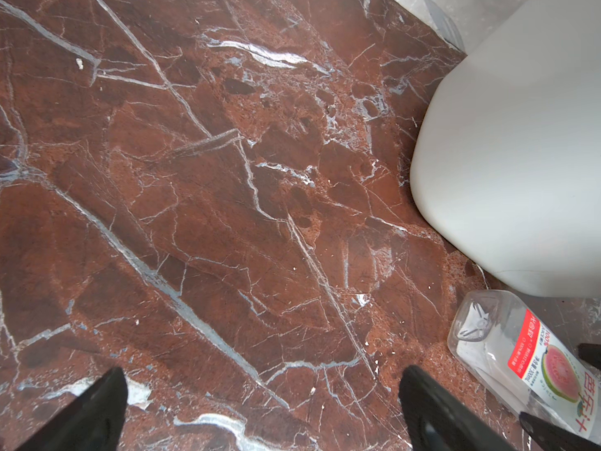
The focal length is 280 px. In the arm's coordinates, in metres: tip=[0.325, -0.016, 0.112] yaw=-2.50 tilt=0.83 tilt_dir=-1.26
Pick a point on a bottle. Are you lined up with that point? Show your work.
Bottle: pixel (507, 348)
Going straight down, the gripper lands at: (210, 353)
Offset right in the image: about 0.227 m
Offset up in the image: about -0.001 m
Image right, in the arm's axes = (cos(yaw), sin(yaw)) = (cos(-2.50), sin(-2.50)) = (-0.801, -0.598)
Image up, in the arm's axes = (-sin(yaw), cos(yaw)) = (0.598, -0.801)
Move = offset right * image right + offset up * image up = 0.227 * (-0.801, -0.598) + (-0.001) * (0.598, -0.801) = (-0.182, -0.135) m
Target = tip + move = (0.325, -0.016) + (-0.182, -0.135) = (0.143, -0.151) m
Distance to move = sqrt((-0.182)^2 + (-0.135)^2) = 0.227 m
Lined up (within 0.02 m)? 0.227 >= 0.02, so no
